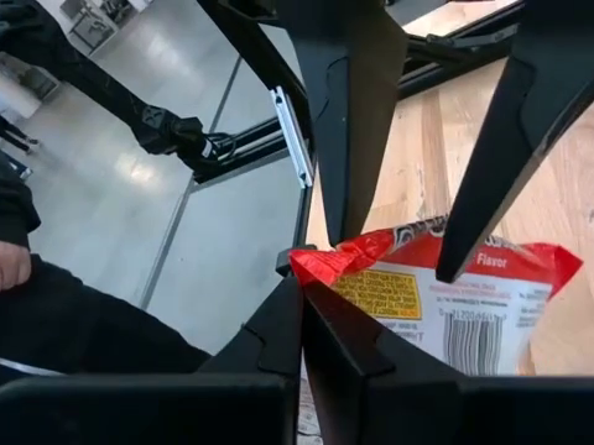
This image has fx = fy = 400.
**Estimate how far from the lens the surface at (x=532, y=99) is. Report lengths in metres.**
0.085

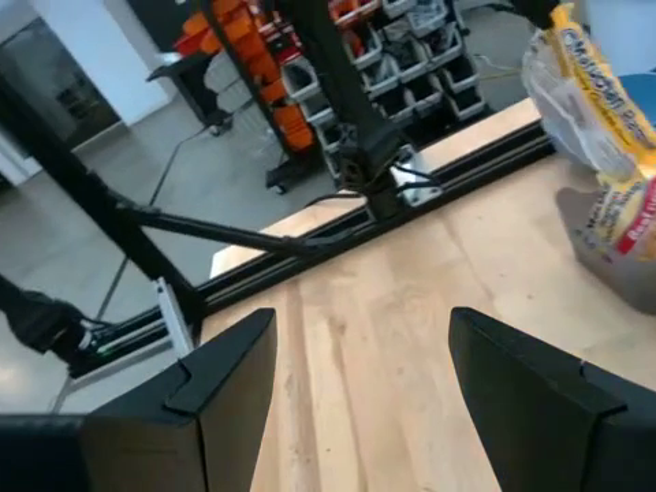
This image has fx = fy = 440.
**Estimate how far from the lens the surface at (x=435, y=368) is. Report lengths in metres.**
0.475

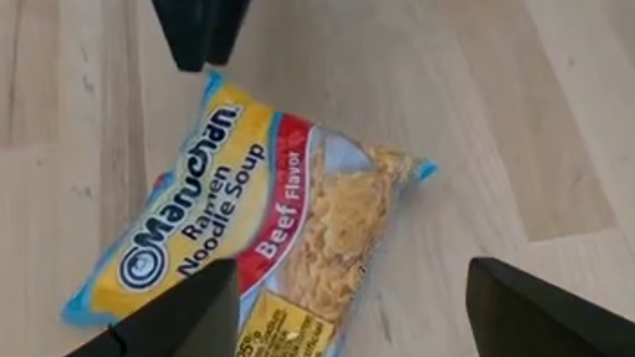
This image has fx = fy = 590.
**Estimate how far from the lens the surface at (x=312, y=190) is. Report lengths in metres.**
0.257

